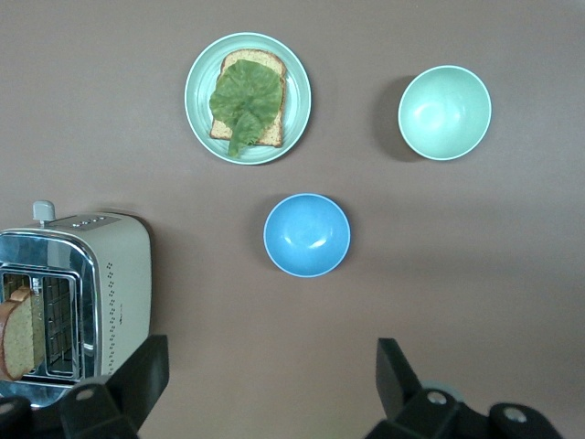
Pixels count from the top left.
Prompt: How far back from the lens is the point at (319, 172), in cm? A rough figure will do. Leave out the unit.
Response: 60

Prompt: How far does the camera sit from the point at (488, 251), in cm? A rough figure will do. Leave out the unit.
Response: 60

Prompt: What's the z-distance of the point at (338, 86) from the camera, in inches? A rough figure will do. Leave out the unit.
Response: 22

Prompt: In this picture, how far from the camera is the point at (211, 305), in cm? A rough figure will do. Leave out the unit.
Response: 64

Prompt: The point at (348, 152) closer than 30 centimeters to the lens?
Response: Nope

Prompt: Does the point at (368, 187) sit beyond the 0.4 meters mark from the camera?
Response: Yep

